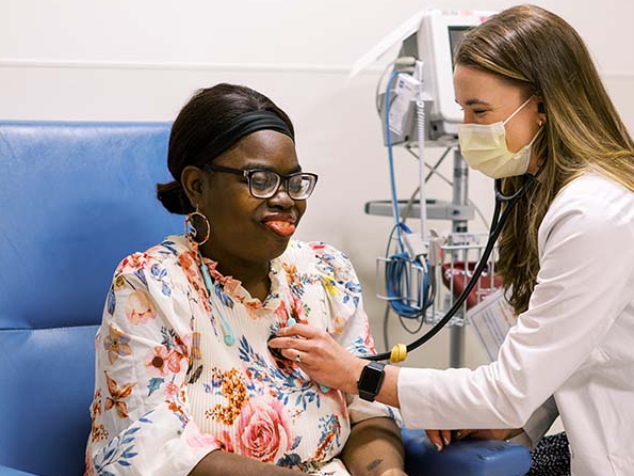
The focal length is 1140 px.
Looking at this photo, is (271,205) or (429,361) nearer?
(271,205)

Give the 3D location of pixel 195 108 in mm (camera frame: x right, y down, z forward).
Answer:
(-204, -217, 1921)

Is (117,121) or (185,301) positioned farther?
(117,121)

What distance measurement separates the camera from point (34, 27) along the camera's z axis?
90.0 inches

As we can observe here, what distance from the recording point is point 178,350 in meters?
1.78

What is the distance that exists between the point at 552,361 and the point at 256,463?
0.49 m

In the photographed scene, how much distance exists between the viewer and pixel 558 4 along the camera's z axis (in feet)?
9.66

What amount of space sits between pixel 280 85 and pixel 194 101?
2.18 feet

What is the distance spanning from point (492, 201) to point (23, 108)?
1.22 meters

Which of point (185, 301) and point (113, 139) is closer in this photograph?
point (185, 301)

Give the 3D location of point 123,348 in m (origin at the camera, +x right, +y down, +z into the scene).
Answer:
(-0.30, 0.17, 1.74)

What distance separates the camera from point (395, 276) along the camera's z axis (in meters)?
2.62

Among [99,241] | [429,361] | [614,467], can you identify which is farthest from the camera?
[429,361]

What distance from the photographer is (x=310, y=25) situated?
2.61 meters

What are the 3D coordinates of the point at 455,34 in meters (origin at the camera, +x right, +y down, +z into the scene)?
(0.29, -0.42, 2.39)

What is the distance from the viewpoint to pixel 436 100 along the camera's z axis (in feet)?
7.68

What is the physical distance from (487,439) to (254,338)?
439 mm

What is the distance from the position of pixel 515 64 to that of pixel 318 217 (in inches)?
35.0

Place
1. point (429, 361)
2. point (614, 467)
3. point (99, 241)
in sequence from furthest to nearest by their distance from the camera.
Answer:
point (429, 361)
point (99, 241)
point (614, 467)

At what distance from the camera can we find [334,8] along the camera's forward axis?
2.64 metres

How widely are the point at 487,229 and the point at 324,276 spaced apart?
94cm

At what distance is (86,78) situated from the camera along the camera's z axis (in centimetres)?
234

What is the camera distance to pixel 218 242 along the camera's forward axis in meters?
1.89
